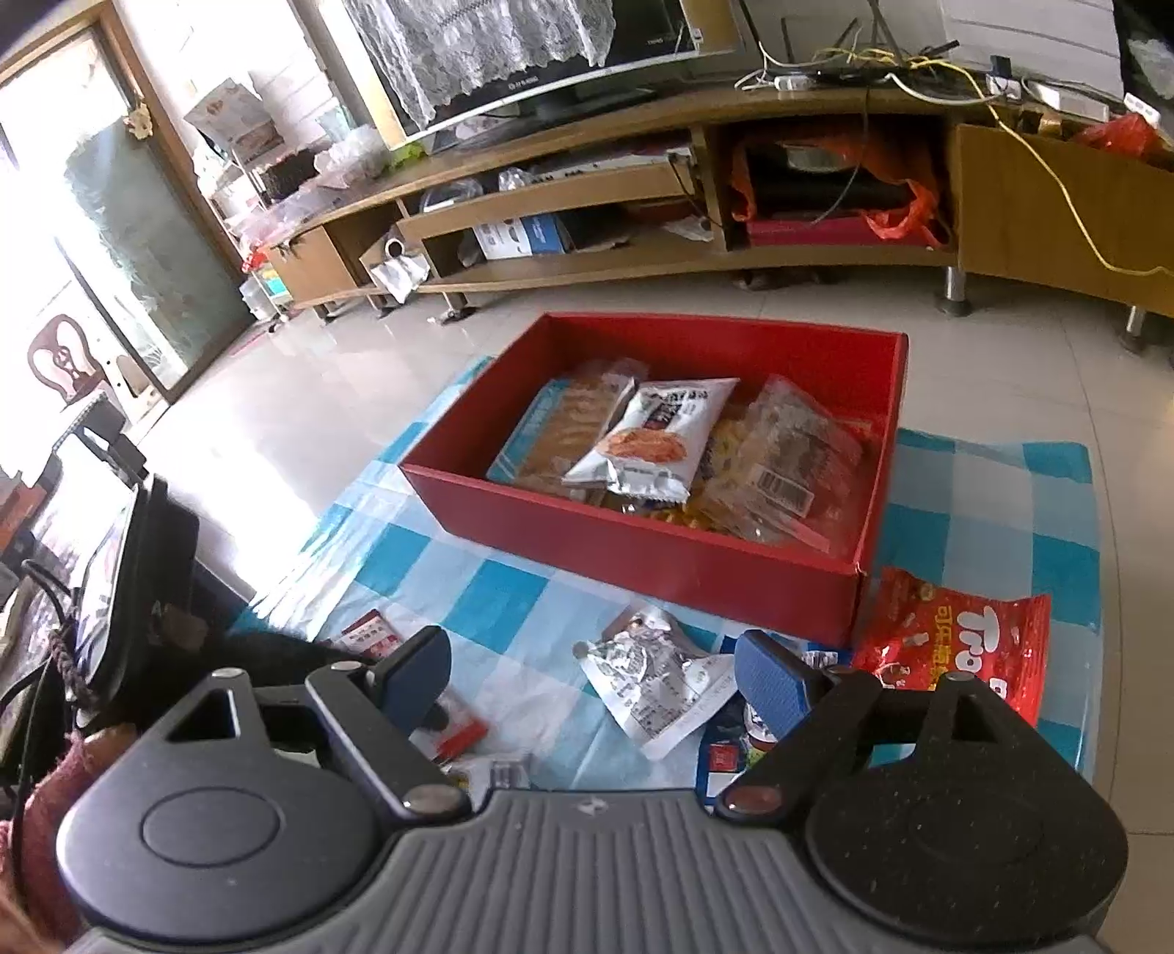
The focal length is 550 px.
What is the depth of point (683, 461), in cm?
28.8
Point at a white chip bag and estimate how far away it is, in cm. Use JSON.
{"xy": [653, 437], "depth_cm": 30.4}
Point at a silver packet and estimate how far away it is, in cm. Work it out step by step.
Location: (657, 678)
Edge pixels: (607, 710), (692, 642)
Size in the image = sqrt((692 - 607)^2 + (710 - 642)^2) = 109 px
Actual size ≈ 5.5 cm
Depth = focal length * actual size / size in the image = 550 * 5.5 / 109 = 27.8 cm
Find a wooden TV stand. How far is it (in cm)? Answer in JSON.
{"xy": [660, 220], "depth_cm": 102.0}
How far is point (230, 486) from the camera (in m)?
1.253
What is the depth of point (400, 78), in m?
0.935
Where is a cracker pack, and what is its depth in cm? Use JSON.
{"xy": [565, 432], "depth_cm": 36.7}
